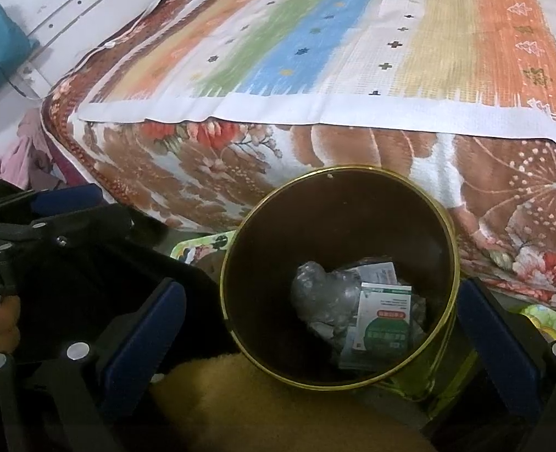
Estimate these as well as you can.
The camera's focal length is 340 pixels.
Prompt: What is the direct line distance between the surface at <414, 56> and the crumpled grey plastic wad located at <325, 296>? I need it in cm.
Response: roughly 34.2 cm

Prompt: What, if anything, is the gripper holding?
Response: Nothing visible.

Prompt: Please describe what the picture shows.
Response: A round, dark bin with a gold-coloured rim holds crumpled clear plastic and a small green-and-white packet, beside a surface draped with floral and striped fabric, with parts of a dark gripper at the edges.

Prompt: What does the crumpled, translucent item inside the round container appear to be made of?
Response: Thin plastic.

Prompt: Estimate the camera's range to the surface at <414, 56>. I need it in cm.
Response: roughly 36.2 cm

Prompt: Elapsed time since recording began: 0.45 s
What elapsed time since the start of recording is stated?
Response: The stated elapsed time is 0.45 s.

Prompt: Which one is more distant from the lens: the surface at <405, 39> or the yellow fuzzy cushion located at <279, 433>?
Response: the surface at <405, 39>

